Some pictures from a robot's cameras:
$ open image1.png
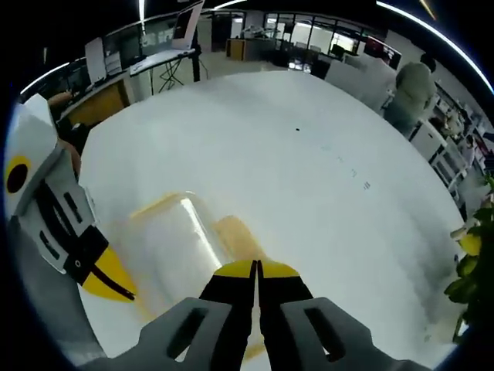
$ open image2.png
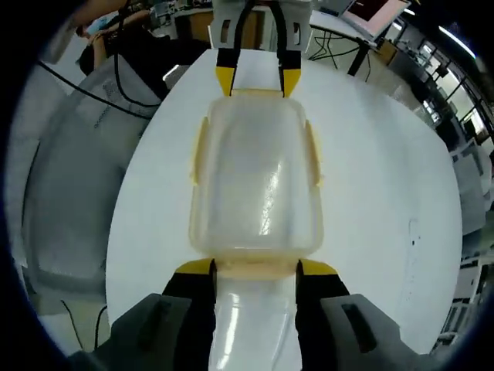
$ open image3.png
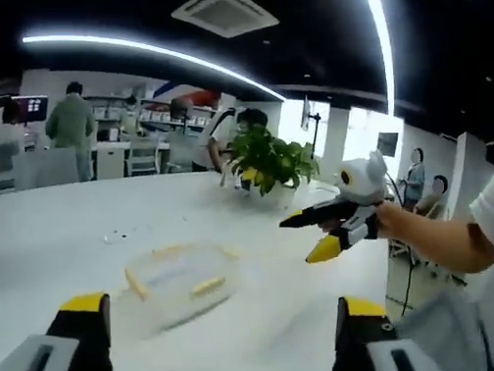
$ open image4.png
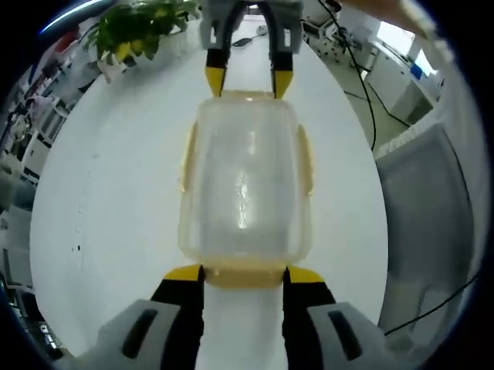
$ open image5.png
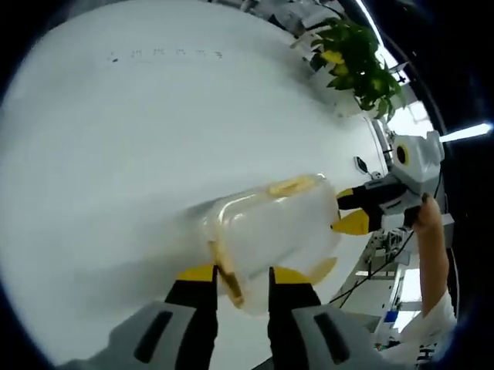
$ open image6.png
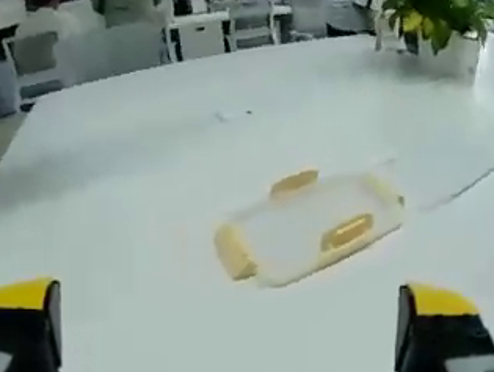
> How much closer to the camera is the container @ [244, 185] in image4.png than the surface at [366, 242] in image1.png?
4.3 cm
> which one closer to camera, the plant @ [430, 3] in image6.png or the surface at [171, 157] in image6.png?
the surface at [171, 157] in image6.png
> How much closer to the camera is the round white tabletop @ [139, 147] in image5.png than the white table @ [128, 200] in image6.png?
25.3 cm
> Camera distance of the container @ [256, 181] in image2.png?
approx. 19.1 cm
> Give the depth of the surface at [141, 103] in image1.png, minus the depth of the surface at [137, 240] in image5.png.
31.3 cm
